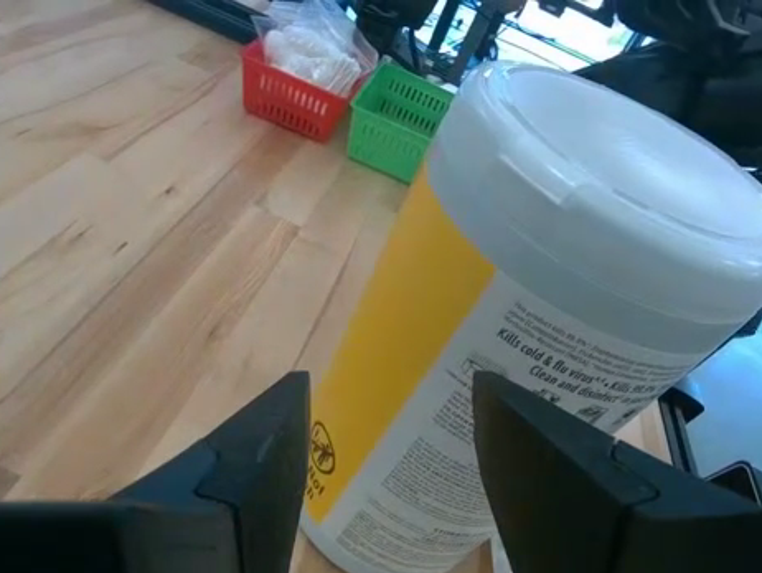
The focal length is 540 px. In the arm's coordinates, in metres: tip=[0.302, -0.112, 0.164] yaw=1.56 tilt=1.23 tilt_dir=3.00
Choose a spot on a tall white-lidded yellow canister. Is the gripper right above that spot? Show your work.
Tall white-lidded yellow canister: pixel (545, 283)
Where the gripper would land: below the image
Error right in the image: about 0.038 m
Error up in the image: about 0.035 m
Image right, in the arm's axes = (cos(yaw), sin(yaw)) = (cos(1.56), sin(1.56)) = (0.011, 1.000)
Image up, in the arm's axes = (-sin(yaw), cos(yaw)) = (-1.000, 0.011)
Move = error right * image right + error up * image up = 0.038 * (0.011, 1.000) + 0.035 * (-1.000, 0.011) = (-0.035, 0.038) m
New position = tip + move = (0.302, -0.112) + (-0.035, 0.038) = (0.267, -0.074) m
Distance to move = sqrt((-0.035)^2 + 0.038^2) = 0.052 m
Lined up (within 0.02 m)? 0.052 >= 0.02, so no
